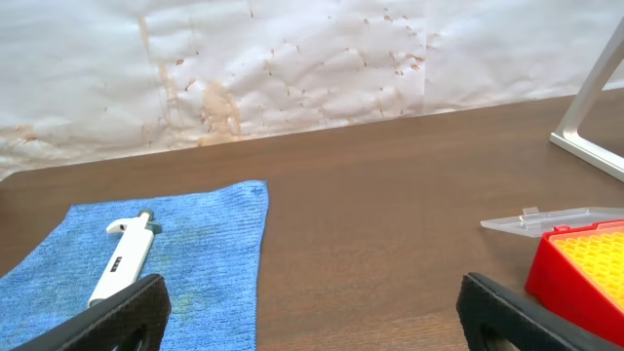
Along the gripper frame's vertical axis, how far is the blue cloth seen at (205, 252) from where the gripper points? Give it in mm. down: 162 millimetres
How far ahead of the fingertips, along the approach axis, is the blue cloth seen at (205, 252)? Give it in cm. 20.3 centimetres
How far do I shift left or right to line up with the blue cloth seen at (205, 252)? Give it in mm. left: 128 millimetres
